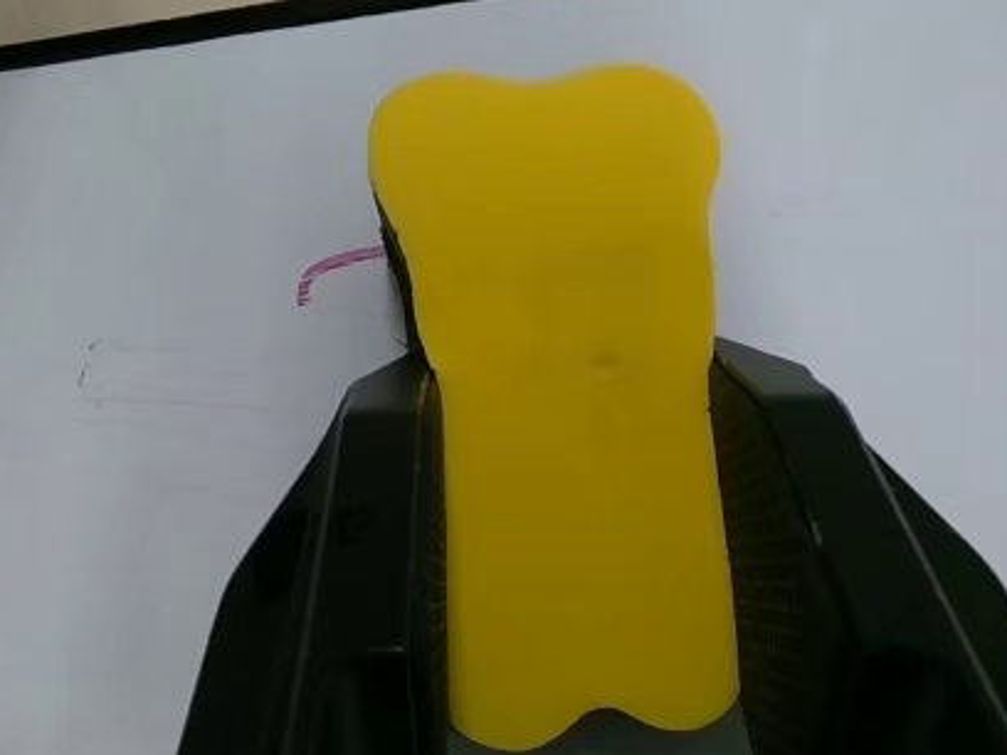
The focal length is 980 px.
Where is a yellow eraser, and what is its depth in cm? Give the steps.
Pixel: (544, 203)
Edges: (541, 85), (569, 724)
Span in the image = √((569 - 541)² + (724 - 85)²) = 640 px
True span ≈ 6.1 cm
Depth = focal length · true span / span in the image = 980 · 6.1 / 640 = 9.3 cm
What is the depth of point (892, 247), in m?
0.114
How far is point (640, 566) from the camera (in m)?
0.088
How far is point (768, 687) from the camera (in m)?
0.077
